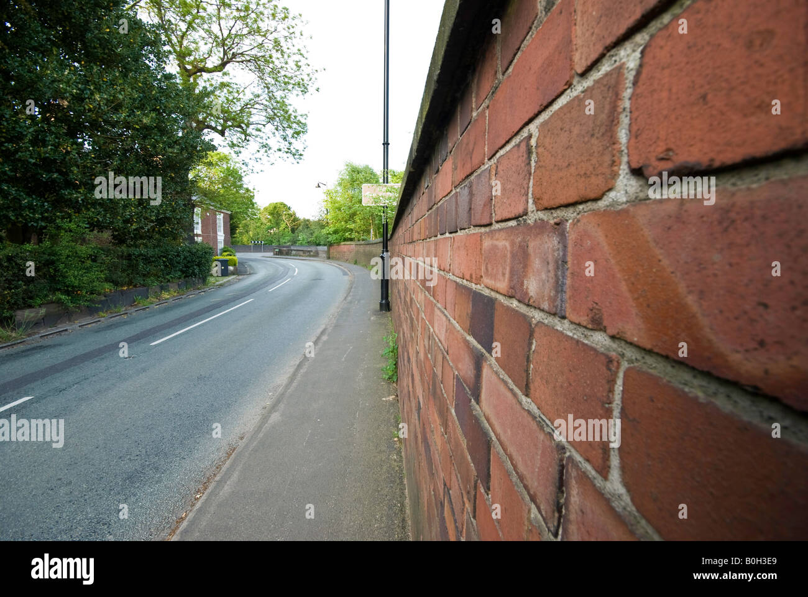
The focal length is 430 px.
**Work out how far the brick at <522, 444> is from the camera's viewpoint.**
15.6 inches.

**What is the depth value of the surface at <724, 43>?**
12.4 inches.

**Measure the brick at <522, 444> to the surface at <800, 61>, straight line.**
14.1 inches.

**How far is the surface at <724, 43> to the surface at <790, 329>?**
8.4 inches.

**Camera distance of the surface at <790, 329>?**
12.0 inches.

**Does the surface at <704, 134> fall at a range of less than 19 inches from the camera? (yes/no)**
Yes.

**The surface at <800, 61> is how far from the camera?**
11.9 inches.

